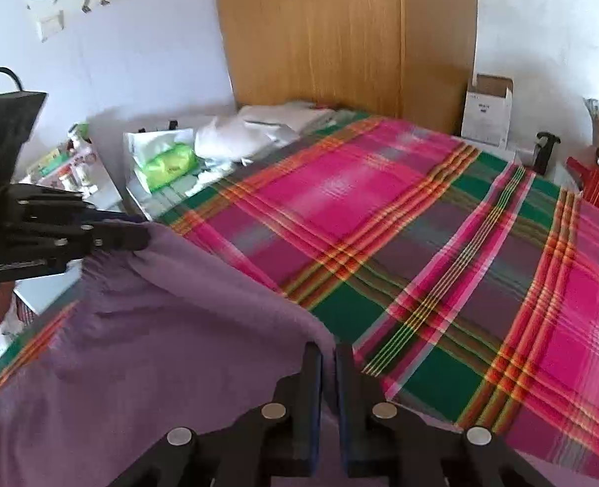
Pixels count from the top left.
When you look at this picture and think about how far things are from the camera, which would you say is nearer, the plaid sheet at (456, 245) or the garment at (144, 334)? The garment.
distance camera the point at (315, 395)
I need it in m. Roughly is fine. 0.08 m.
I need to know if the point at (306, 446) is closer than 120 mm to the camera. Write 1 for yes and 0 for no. 1
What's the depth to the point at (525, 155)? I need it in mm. 892 mm.
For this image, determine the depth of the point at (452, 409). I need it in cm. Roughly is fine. 13 cm.
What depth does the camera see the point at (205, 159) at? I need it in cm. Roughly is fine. 67 cm.
